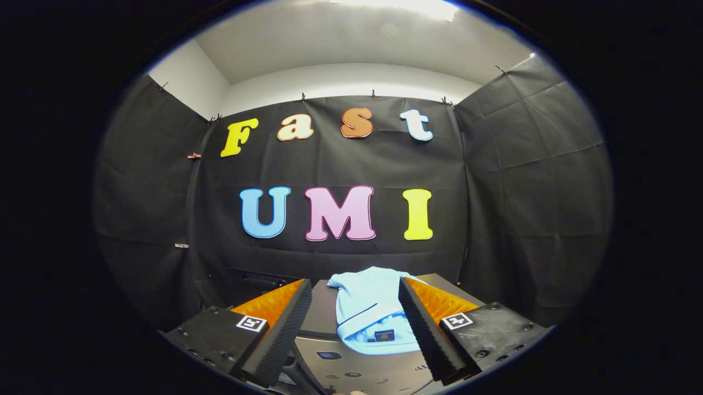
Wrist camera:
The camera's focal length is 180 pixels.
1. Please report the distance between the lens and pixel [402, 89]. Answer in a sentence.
It's roughly 108.3 cm from the lens.
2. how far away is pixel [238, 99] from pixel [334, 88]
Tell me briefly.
~92.9 cm
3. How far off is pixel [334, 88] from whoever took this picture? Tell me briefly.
Depth: 108.0 cm.
